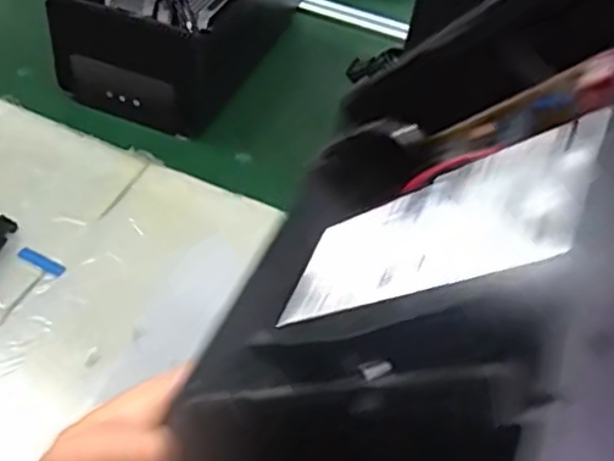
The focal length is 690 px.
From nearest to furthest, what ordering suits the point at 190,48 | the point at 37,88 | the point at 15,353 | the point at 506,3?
the point at 506,3 < the point at 15,353 < the point at 190,48 < the point at 37,88

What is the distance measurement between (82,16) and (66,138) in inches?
5.48

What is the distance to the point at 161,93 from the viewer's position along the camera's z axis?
0.77 meters

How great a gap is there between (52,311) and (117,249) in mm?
84

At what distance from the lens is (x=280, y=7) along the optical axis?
3.036ft

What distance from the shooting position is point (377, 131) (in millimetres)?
345

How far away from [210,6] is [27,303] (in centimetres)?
39.3

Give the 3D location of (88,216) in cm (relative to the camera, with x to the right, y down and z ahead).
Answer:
(-21.9, -1.5, 67.3)

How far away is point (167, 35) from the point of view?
0.72 metres

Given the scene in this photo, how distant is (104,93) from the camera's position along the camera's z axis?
2.548ft

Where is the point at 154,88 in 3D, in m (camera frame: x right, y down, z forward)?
(-0.177, -0.164, 0.766)

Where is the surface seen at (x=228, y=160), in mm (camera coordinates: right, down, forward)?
(-92, -82, 784)

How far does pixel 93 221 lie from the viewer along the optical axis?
0.67 m

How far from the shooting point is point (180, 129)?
793mm

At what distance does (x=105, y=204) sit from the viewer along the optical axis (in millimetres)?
686

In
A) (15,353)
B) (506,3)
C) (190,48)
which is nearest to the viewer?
(506,3)

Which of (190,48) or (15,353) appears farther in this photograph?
(190,48)

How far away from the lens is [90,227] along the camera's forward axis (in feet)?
2.19

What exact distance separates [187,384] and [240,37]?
0.60 meters

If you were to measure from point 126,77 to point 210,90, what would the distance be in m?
0.10

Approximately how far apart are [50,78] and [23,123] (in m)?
0.11

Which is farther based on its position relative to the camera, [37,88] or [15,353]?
[37,88]
